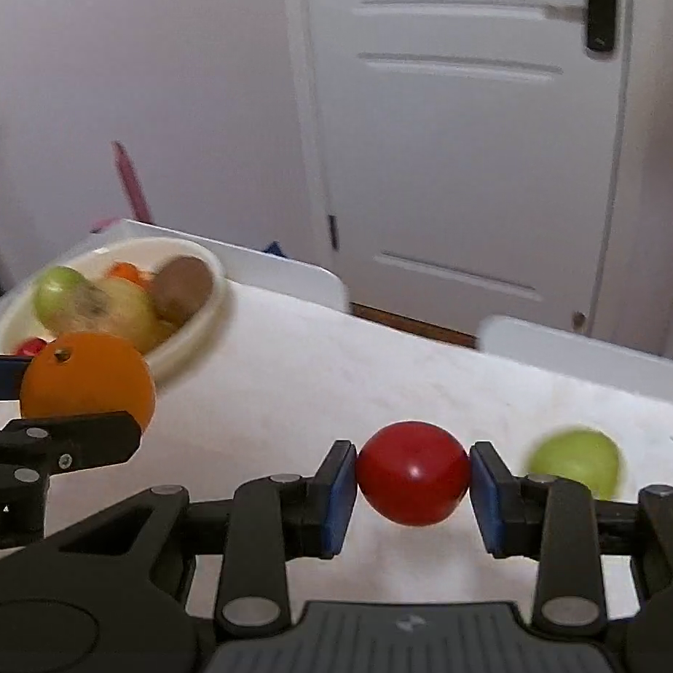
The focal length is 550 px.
If the photo were cut vertically halfway between the green fruit located at (575, 461) and the small red tomato located at (413, 472), would the green fruit located at (575, 461) be on the right or left piece?
A) left
B) right
B
Sliding the green fruit located at (575, 461) straight sideways out of the frame, which way is the shorter trip, left or right?
A) right
B) left
A
